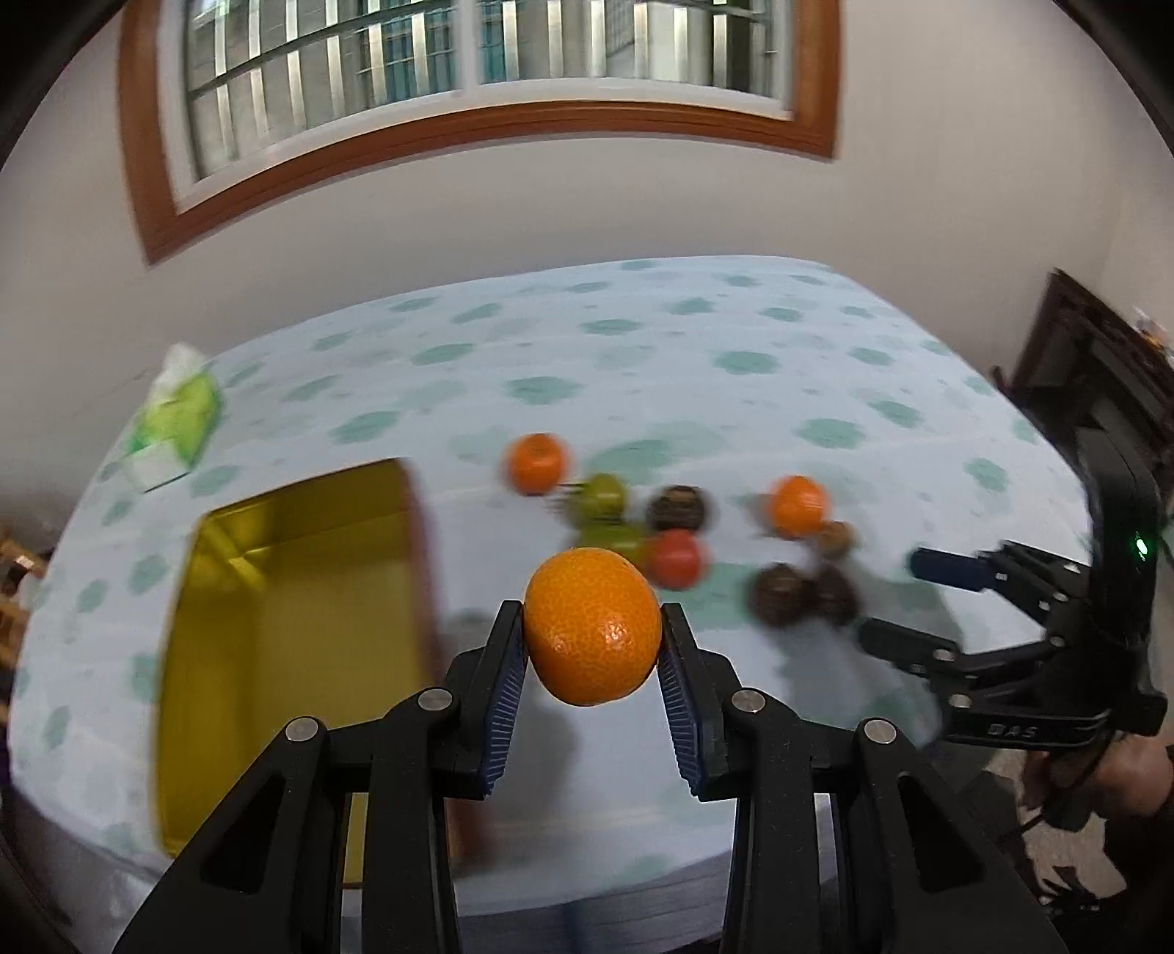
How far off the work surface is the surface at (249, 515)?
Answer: It's 3.8 centimetres up.
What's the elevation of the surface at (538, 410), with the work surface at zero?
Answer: It's 0.0 centimetres up.
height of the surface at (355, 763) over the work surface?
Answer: It's 15.1 centimetres up.
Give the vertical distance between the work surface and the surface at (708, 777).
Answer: It's 14.8 centimetres up.
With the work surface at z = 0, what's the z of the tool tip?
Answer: I'd estimate 10.2 centimetres.
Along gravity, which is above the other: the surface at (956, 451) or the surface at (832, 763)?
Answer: It's the surface at (832, 763).
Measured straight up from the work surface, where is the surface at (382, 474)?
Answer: Its height is 4.1 centimetres.
